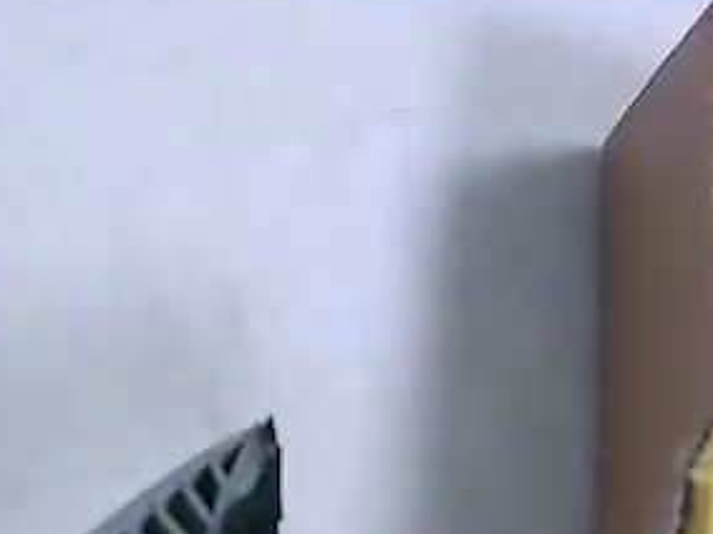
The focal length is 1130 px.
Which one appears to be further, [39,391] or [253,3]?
[253,3]

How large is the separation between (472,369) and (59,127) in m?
0.10

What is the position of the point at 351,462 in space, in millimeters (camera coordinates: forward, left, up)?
(206, 1, -36)

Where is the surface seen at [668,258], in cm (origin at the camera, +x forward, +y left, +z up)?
(21.0, -5.8, 0.2)

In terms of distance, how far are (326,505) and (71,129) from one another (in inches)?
3.56

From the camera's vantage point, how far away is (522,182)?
246 mm

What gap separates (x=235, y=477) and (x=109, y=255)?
10.5 cm

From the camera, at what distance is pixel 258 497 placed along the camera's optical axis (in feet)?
0.39

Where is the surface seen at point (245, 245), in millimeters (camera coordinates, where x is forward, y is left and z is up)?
(223, 22, 4)

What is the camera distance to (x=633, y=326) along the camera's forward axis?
8.55 inches

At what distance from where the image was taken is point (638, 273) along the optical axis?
0.22 metres

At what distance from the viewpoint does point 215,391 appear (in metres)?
0.21

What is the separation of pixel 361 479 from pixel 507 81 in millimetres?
104

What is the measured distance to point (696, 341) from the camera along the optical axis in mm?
190

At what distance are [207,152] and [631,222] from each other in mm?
87

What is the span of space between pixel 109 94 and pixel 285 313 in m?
0.06

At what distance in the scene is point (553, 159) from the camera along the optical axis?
0.824 feet

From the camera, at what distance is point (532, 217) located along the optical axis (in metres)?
0.24

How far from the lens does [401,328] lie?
0.728 ft
